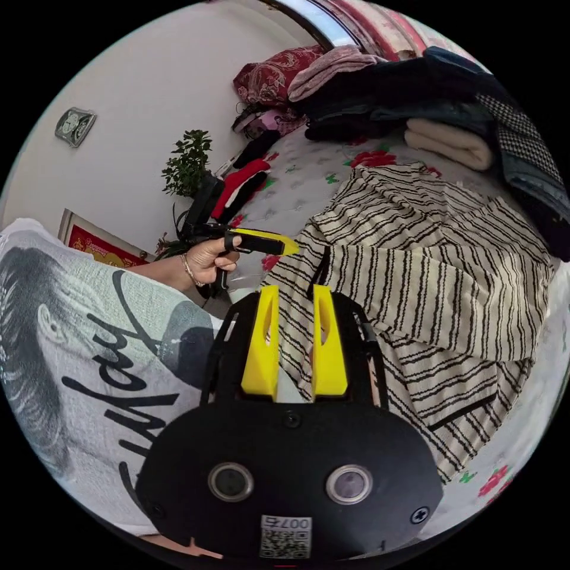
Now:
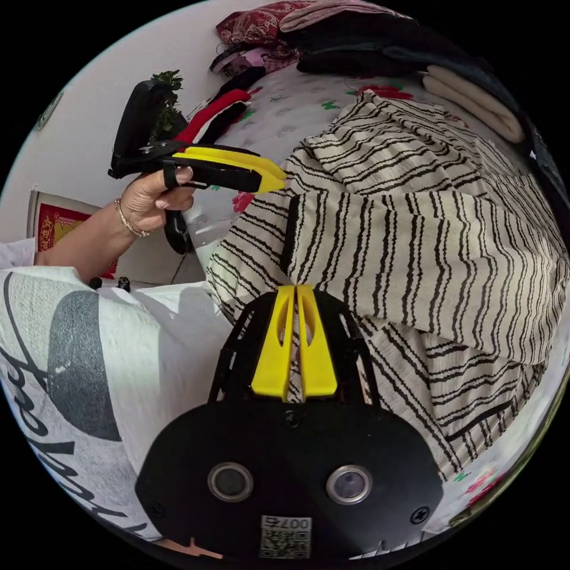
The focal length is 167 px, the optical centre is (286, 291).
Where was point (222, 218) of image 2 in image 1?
[252, 273]
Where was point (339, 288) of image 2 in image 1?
hidden
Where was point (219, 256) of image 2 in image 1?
hidden
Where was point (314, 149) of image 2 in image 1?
[320, 225]
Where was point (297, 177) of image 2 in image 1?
[308, 246]
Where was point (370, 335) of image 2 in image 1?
hidden
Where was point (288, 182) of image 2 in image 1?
[302, 250]
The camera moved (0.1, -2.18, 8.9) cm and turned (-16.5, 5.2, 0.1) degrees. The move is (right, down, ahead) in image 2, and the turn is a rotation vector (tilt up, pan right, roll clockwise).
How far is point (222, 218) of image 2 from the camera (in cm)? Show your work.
In image 1: (252, 273)
Lens distortion: too large to triangulate
Depth ≈ 27.0 cm
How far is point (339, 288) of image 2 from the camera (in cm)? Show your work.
In image 1: hidden, so can't triangulate
Depth ≈ 15.8 cm
